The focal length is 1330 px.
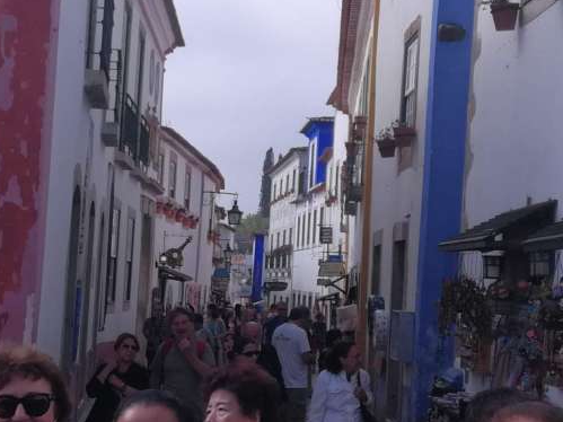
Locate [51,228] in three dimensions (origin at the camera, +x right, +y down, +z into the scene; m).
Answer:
(-1.86, 0.14, 11.03)

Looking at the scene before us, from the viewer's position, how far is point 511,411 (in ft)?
10.8

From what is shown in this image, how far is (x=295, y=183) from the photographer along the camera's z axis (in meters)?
60.2

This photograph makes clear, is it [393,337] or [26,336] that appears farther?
[393,337]

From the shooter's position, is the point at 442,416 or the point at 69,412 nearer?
the point at 69,412

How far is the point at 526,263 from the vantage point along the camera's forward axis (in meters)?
12.1

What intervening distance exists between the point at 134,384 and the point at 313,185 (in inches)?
1662

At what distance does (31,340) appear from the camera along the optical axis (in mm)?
9891

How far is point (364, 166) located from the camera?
2359cm

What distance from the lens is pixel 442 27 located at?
1539cm

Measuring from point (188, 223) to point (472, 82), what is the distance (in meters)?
24.2

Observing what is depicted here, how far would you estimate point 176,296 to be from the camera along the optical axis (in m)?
42.8

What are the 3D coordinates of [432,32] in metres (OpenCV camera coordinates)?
(1.79, -2.12, 15.71)

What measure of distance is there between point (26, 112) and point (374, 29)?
13.8 meters

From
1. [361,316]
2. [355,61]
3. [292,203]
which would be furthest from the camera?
[292,203]

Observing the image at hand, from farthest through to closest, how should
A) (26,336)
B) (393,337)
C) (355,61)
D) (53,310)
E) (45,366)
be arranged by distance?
(355,61)
(393,337)
(53,310)
(26,336)
(45,366)

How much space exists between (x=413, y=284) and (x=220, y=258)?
41829 mm

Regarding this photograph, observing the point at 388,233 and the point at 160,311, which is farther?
the point at 160,311

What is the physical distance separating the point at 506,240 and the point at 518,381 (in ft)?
4.01

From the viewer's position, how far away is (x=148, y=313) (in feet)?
100

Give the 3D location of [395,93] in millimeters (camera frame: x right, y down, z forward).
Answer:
(1658, -1719, 19351)

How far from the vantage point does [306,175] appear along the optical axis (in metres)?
56.0

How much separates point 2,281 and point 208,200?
40293mm
